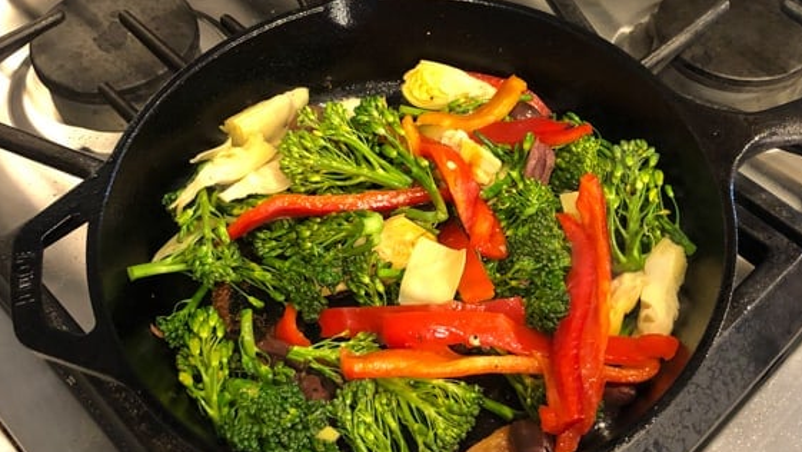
Of the red bell pepper strip at (463, 365) and the black burner ring at (110, 47), the more distant from the viewpoint is the black burner ring.
The physical length of the red bell pepper strip at (463, 365) comes to roughly 0.15m.
Going straight from the red bell pepper strip at (463, 365) to the broccoli floret at (256, 399) covers 0.09m.
